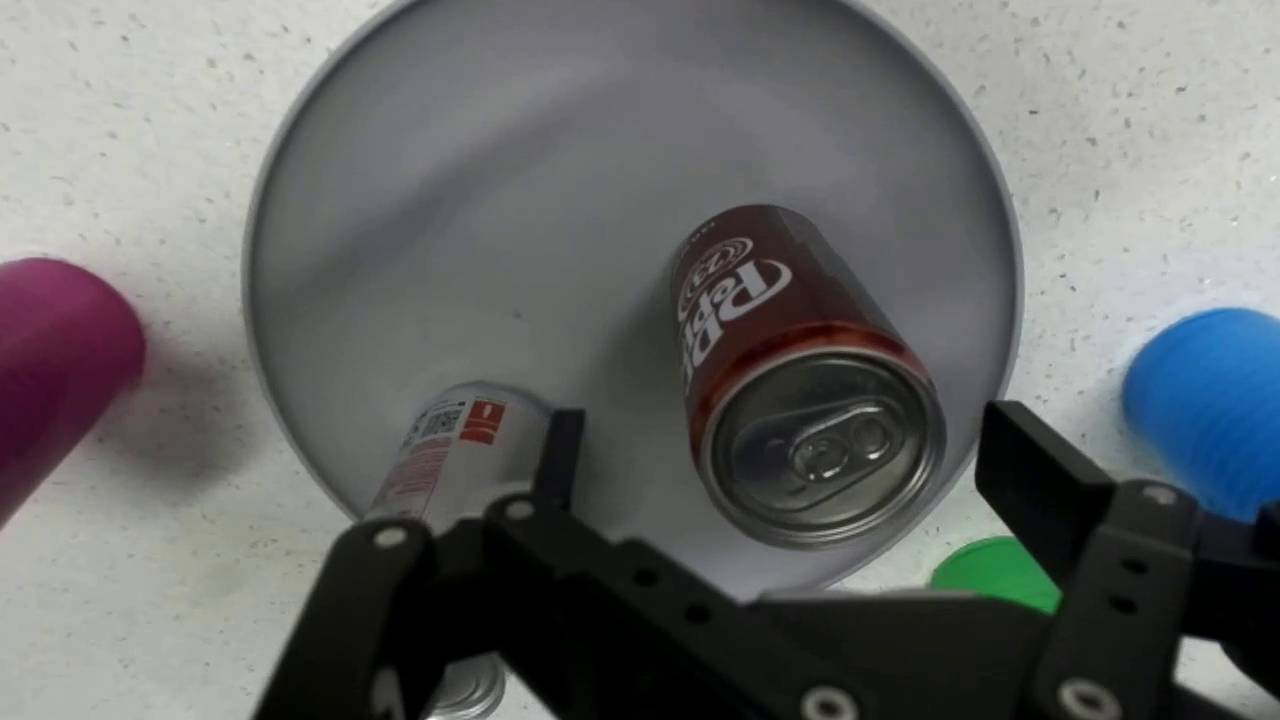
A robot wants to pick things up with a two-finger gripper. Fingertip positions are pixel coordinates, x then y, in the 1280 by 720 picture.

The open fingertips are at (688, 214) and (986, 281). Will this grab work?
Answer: No

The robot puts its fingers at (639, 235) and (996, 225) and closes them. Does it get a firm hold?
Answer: No

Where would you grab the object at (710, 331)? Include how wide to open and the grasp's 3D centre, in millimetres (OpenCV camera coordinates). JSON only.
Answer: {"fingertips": [[655, 423], [959, 340]], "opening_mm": 77, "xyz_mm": [39, 8, 183]}

